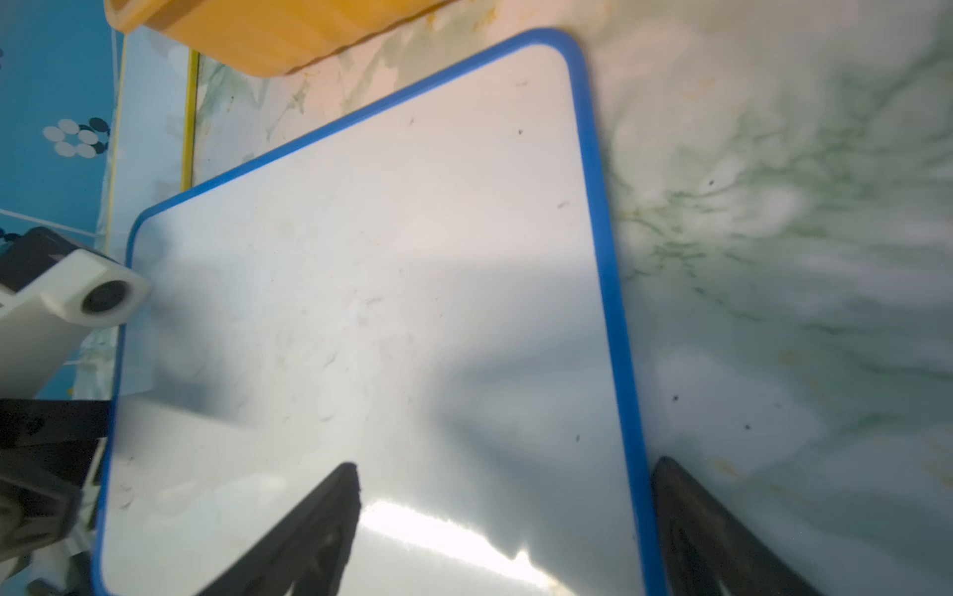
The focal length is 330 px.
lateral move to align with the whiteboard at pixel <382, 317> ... 4.8 centimeters left
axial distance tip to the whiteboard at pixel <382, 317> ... 6.3 centimeters
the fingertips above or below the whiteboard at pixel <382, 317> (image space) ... below
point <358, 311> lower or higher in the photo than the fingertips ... higher
